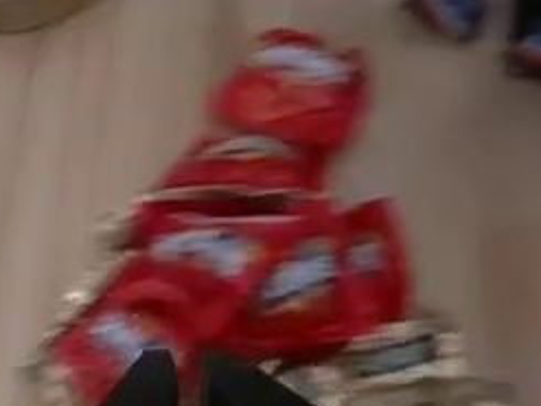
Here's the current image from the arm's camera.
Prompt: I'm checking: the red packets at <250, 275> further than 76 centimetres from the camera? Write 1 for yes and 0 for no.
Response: 0

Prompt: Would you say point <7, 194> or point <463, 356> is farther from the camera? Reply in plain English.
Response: That would be point <7, 194>.

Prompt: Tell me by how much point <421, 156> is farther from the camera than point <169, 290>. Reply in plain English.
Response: Roughly 8.1 centimetres.

